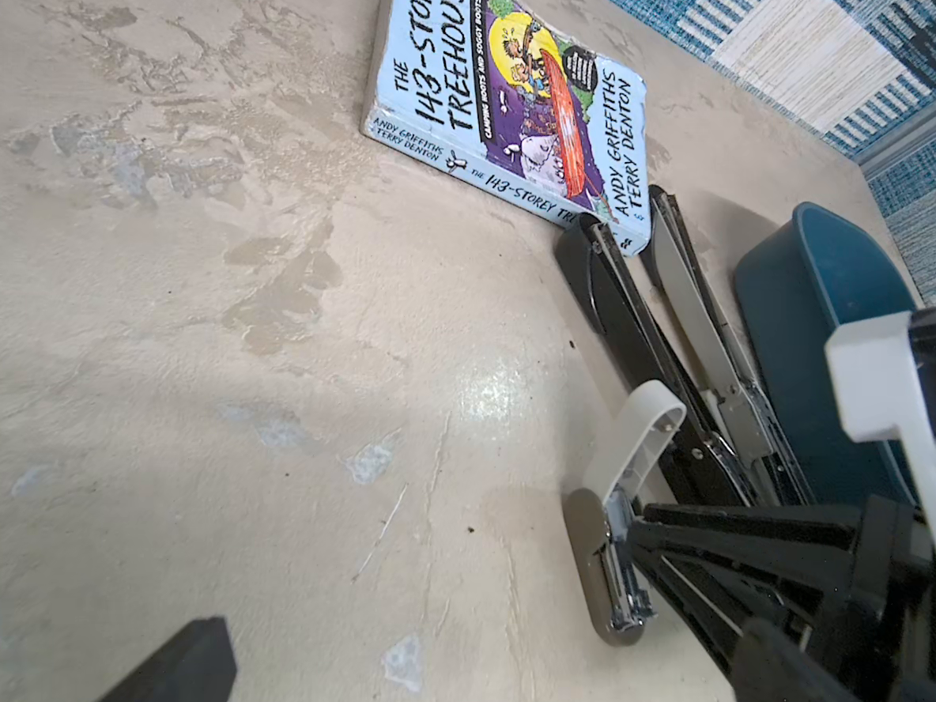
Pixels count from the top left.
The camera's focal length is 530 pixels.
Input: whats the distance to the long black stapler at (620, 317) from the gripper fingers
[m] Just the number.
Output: 0.237
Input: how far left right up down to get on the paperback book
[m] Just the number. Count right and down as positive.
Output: [+0.026, -0.075]
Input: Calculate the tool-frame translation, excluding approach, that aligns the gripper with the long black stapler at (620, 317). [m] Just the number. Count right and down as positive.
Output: [+0.086, +0.035]
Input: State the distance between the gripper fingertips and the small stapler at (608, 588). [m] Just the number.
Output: 0.163
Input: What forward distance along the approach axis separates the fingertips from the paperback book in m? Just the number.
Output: 0.302
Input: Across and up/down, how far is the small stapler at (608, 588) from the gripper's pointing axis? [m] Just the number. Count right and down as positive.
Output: [+0.061, +0.109]
